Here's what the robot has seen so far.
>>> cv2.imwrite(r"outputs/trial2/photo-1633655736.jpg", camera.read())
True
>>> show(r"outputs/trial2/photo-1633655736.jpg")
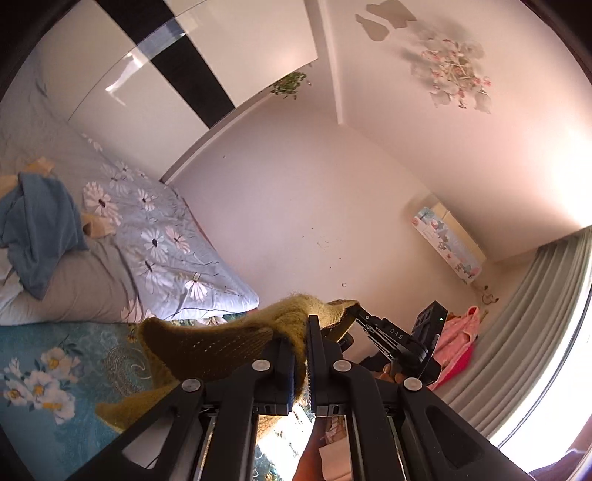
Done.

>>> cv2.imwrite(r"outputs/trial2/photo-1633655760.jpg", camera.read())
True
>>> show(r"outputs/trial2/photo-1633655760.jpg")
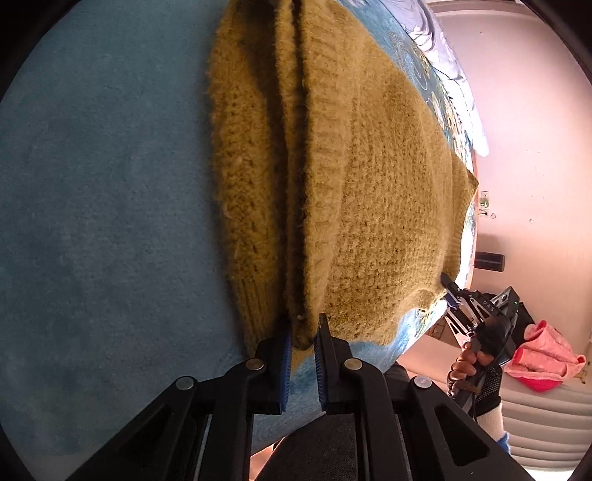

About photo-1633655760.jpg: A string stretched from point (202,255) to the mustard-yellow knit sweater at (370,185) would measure 0.1 meters.
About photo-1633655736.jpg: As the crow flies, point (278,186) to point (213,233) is 1.0 meters.
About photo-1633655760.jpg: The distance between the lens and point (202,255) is 0.1 meters.
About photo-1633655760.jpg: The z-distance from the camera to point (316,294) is 0.1 meters.
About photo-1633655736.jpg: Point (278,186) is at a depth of 2.6 meters.
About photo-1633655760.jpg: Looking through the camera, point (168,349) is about 0.1 meters away.
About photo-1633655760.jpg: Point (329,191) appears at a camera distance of 0.1 meters.
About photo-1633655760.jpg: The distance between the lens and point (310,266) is 0.1 meters.
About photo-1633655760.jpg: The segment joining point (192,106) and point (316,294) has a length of 0.1 meters.
